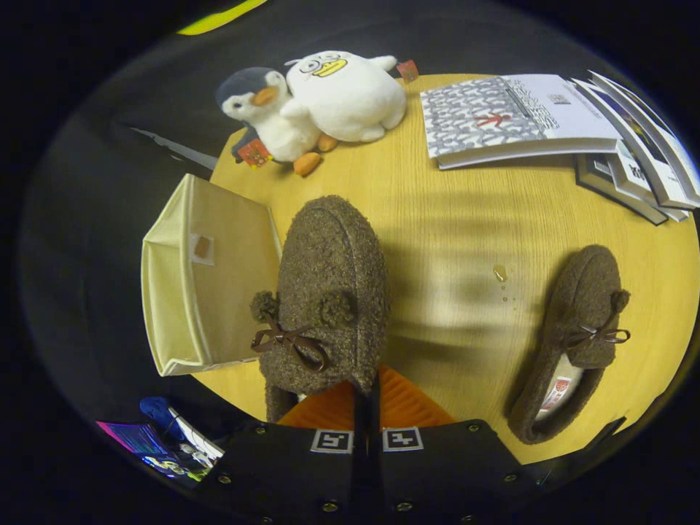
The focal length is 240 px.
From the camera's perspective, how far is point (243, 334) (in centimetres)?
22.1

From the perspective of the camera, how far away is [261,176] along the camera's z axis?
44.0 cm

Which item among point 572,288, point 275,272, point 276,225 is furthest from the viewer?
point 276,225

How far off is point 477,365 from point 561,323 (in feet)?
0.356

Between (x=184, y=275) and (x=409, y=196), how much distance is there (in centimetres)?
27.4

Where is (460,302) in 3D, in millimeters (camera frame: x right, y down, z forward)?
(120, 50, 239)

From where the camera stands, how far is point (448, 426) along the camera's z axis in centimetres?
6.0

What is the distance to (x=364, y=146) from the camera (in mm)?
330

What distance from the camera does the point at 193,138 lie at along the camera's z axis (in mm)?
670

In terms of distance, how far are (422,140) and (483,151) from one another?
0.114 meters

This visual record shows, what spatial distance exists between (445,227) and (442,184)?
0.066 meters

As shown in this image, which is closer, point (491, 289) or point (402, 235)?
point (491, 289)

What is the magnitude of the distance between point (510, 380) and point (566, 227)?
0.708ft

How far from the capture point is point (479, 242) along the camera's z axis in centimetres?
24.0

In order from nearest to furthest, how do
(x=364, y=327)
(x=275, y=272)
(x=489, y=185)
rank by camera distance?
(x=364, y=327) → (x=489, y=185) → (x=275, y=272)

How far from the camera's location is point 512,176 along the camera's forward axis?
0.229 metres

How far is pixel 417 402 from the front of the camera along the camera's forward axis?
8.6cm

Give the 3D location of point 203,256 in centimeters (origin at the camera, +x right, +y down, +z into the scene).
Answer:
(-15.7, -0.9, 22.2)

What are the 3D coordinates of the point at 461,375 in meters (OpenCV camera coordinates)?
(0.124, 0.147, 0.220)

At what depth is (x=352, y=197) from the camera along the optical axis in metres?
0.323

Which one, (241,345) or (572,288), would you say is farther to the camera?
(241,345)

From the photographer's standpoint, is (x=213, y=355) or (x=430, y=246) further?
(x=430, y=246)

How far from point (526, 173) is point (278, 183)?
0.397 metres
